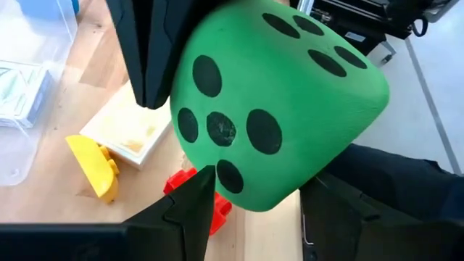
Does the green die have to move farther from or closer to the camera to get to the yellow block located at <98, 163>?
farther
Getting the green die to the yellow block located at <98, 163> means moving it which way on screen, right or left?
left
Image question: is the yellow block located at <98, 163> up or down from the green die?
down
